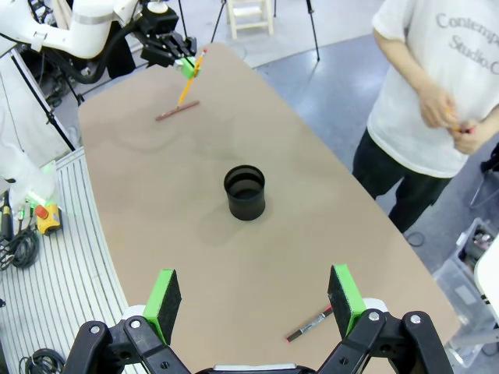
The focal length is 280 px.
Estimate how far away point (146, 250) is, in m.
0.602
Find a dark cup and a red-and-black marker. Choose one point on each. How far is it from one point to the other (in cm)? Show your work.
Dark cup: at (245, 181), depth ≈ 61.1 cm
Red-and-black marker: at (302, 331), depth ≈ 49.3 cm
Difference in the image plane ≈ 31.1 cm
Depth difference = 61.1 - 49.3 = 11.8 cm
Total distance = √(difference in the image plane² + depth difference²) = √(31.1² + 11.8²) = 33.3 cm
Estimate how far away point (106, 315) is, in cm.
65.5
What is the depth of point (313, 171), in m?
0.676
